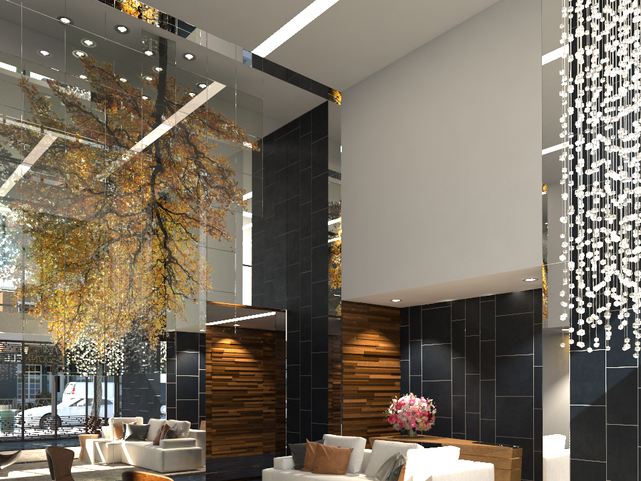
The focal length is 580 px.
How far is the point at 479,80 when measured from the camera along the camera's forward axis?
752cm

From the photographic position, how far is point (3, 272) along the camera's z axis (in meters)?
7.06

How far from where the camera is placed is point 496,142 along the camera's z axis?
23.5 feet

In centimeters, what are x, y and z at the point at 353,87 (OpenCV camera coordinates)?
(49, -217, 931)

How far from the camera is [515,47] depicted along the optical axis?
284 inches

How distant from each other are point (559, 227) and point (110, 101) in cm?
537

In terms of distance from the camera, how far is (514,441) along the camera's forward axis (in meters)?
7.49

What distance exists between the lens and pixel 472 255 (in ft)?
23.2

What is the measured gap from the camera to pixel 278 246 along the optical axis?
9.87 m

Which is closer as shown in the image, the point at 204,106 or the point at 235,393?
the point at 204,106

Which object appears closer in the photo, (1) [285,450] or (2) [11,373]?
(2) [11,373]

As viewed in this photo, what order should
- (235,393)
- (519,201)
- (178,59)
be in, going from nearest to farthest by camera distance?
(519,201)
(178,59)
(235,393)

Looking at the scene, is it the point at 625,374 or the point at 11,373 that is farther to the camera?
the point at 11,373

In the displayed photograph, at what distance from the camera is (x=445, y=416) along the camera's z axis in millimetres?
8406

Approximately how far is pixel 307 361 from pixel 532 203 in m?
4.21

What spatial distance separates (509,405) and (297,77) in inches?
218

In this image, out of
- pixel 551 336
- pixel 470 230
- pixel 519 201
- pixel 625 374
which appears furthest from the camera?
pixel 470 230

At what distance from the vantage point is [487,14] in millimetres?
7621

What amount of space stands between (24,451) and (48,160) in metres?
3.43

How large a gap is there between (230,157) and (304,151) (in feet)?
6.07

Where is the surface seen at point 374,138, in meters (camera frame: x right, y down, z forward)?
(0.76, -1.38, 8.77)

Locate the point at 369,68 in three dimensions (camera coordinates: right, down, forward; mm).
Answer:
(685, -2315, 8889)

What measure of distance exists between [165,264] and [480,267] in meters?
3.89
